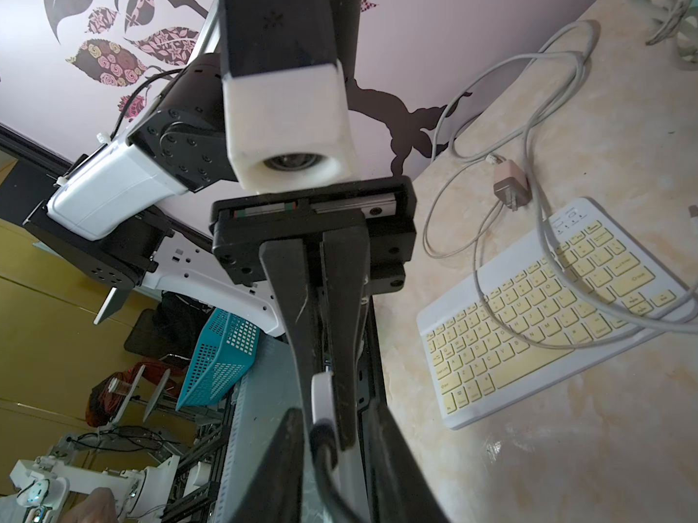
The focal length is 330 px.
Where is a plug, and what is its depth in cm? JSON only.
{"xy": [512, 187], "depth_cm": 40.3}
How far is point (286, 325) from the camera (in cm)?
13.6
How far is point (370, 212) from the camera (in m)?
0.162
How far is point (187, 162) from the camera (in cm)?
24.1
